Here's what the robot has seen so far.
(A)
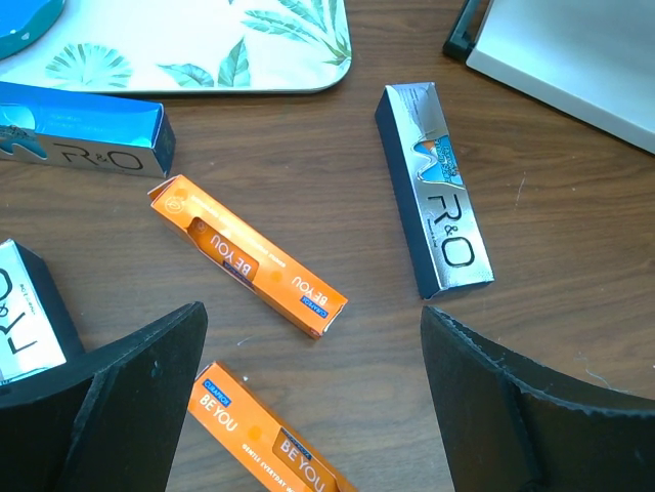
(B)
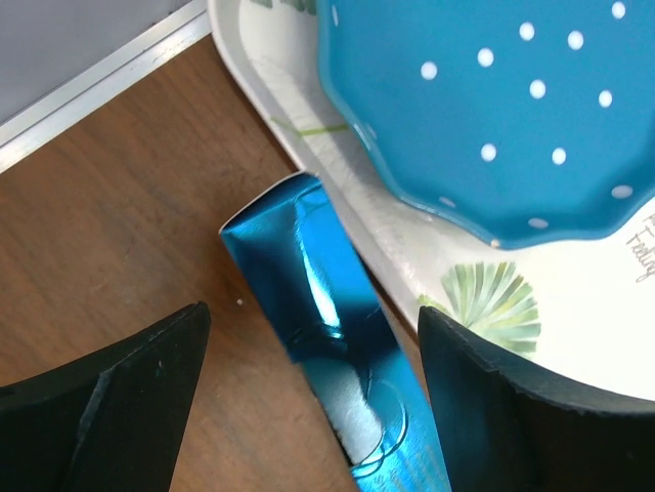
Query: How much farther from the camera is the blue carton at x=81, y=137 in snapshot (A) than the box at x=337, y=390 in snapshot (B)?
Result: 0.143 m
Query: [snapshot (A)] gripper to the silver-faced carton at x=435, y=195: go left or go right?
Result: Right
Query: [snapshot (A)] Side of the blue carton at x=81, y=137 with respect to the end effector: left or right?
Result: Left
